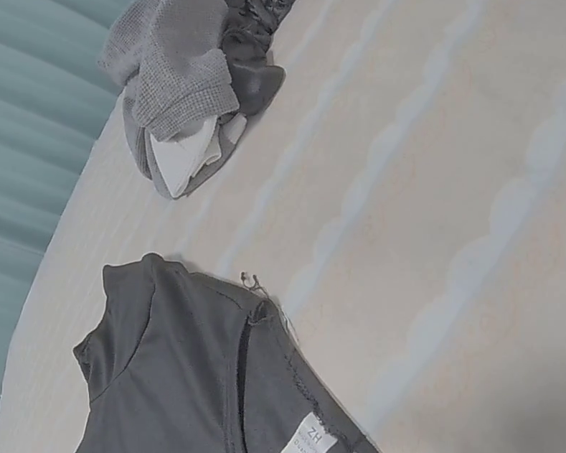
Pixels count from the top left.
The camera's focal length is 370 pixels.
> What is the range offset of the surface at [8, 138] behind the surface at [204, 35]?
It's 91.1 cm deeper.
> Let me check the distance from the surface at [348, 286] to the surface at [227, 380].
About 9.1 cm.
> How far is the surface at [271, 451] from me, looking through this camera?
I'd estimate 16.3 cm.
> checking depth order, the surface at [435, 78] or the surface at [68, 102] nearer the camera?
The surface at [435, 78] is the nearer one.
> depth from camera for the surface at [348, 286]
Approximately 18.4 cm.
